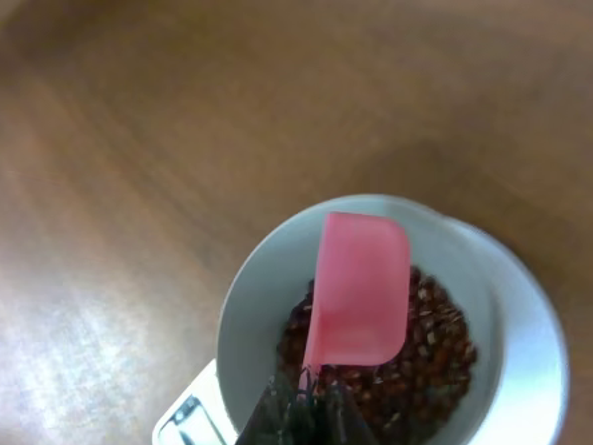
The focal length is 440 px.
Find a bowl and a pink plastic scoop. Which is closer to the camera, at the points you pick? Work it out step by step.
Bowl: at (275, 273), depth ≈ 21.3 cm
Pink plastic scoop: at (359, 316), depth ≈ 11.0 cm
Compare the depths: 11.0 < 21.3
Answer: pink plastic scoop
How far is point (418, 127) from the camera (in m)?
0.305
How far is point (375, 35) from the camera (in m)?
0.358
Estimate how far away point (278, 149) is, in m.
0.346
